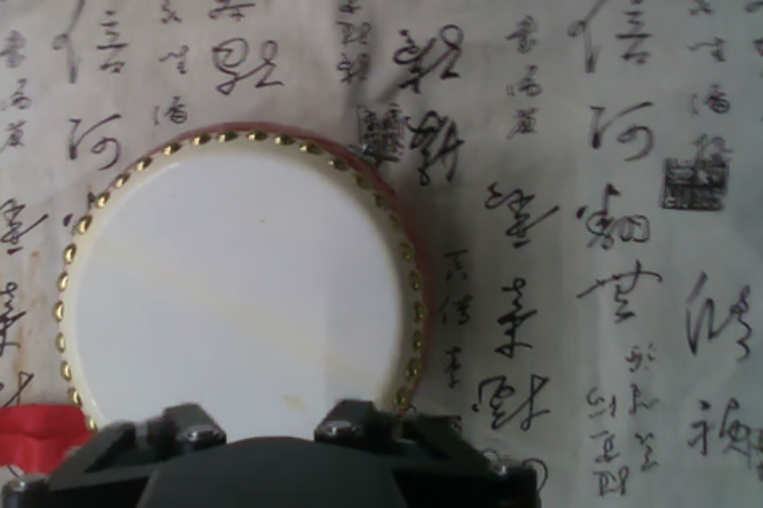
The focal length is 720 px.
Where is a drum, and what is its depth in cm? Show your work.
Position in the image: (240, 307)
Edges: (58, 286), (422, 277)
Span in pixels = sqrt((422 - 58)^2 + (286 - 277)^2) = 364 px
Real span ≈ 16.1 cm
Depth = focal length * real span / span in pixels = 720 * 16.1 / 364 = 31.8 cm
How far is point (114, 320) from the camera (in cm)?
31.6
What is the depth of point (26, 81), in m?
0.44
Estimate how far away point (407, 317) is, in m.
0.31
